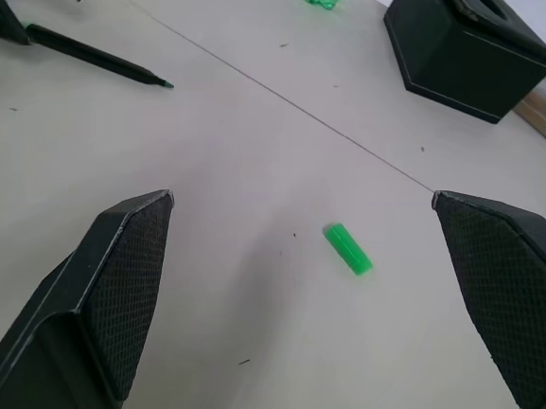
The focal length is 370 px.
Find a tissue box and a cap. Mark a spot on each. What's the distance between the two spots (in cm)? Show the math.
Tissue box: at (463, 44), depth: about 38.3 cm
Cap: at (346, 249), depth: about 21.6 cm
Offset across the image: about 24.6 cm
Depth offset = 38.3 - 21.6 = 16.7 cm
Total distance = sqrt(offset across the image^2 + depth offset^2) = sqrt(24.6^2 + 16.7^2) = 29.7 cm
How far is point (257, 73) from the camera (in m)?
0.34
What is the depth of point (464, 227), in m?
0.09
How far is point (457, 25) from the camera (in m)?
0.37
